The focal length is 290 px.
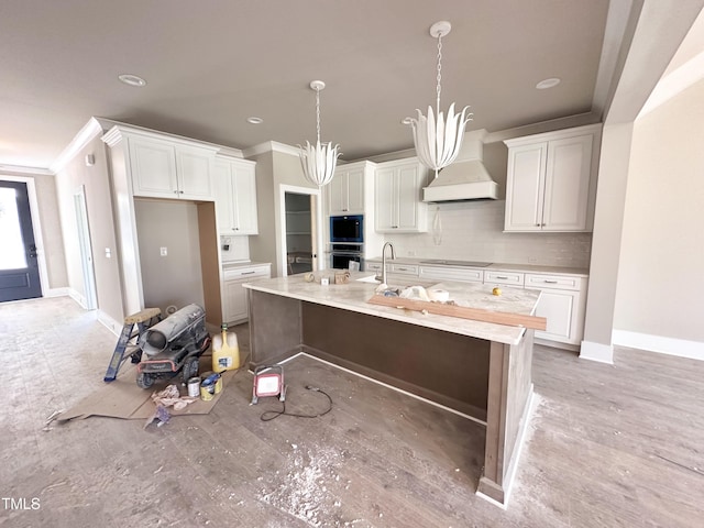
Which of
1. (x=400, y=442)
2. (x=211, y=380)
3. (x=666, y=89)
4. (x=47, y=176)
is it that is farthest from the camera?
(x=47, y=176)

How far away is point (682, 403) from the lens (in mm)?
2326

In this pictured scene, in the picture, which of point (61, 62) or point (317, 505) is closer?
point (317, 505)

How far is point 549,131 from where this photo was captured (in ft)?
11.6

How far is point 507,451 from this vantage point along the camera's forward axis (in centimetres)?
156

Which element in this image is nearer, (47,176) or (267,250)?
(267,250)

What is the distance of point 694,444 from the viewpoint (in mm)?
1893

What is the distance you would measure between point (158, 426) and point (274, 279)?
1.42 metres

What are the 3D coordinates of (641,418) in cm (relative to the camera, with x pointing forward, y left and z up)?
(214, -213, -114)

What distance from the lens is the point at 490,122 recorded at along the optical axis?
11.7 feet

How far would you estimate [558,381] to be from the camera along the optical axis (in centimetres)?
267

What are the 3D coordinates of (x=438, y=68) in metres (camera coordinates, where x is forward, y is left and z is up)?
(2.32, -0.69, 1.56)

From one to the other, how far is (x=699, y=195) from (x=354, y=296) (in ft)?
12.0

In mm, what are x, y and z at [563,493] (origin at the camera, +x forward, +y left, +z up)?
(1551, -1128, -1221)

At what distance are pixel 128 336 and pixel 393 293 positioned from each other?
2571 mm

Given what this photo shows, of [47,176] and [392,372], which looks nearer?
[392,372]

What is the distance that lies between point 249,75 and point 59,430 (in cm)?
301

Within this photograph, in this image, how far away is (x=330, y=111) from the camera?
3.14 m

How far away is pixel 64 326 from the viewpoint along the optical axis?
14.0 ft

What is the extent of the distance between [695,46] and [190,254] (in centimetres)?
596

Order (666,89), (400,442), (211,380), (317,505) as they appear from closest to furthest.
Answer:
(317,505), (400,442), (211,380), (666,89)

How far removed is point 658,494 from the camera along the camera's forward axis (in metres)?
1.54

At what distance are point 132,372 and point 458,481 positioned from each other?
3025mm
